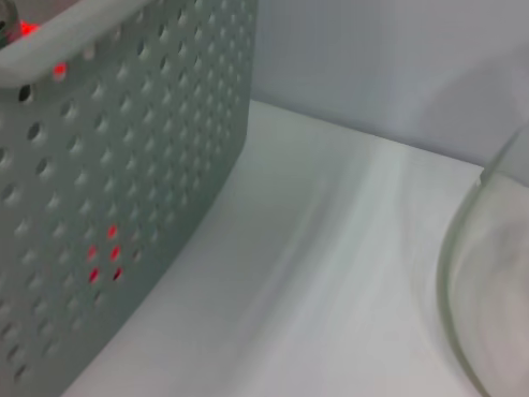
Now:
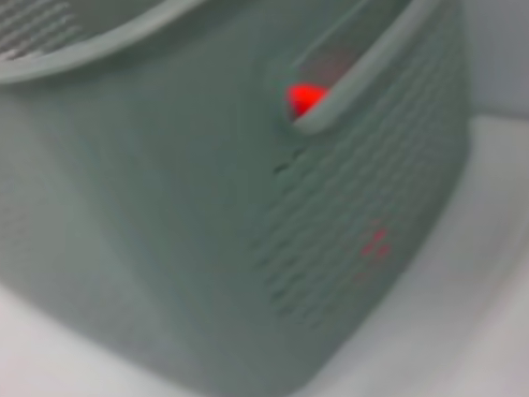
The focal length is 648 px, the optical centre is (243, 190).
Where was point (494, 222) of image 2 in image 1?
[270, 241]
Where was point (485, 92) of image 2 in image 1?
[271, 78]
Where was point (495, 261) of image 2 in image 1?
[269, 293]
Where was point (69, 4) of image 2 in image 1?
out of view
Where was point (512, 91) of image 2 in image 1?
[301, 82]
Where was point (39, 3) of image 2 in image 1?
out of view
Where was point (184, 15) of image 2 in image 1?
out of view
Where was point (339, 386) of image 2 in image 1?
out of view
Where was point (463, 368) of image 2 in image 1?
out of view
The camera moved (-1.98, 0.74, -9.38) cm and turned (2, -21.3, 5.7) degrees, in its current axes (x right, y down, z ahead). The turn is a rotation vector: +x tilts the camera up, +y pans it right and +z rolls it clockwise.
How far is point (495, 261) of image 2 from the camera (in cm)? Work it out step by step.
Same point in image 1: (269, 293)
Lens distortion: small
With the camera's turn undone = (269, 293) rotated by (-2, 21.3, -5.7) degrees = (540, 311)
Shift in y = 311 - 261 = 50 px
Pixels from centre = 311 - 190 = 121 px
Depth = (focal length · move down - pixels from centre · move ahead) / shift = (648 · 0.74 - 121 · (-9.38)) / 50 = (479.52 - (-1134.98)) / 50 = 1614.5 / 50 = 32.3 cm
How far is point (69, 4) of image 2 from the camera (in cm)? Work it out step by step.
Same point in image 1: out of view, so can't triangulate
Depth by eye ≈ 52.8 cm
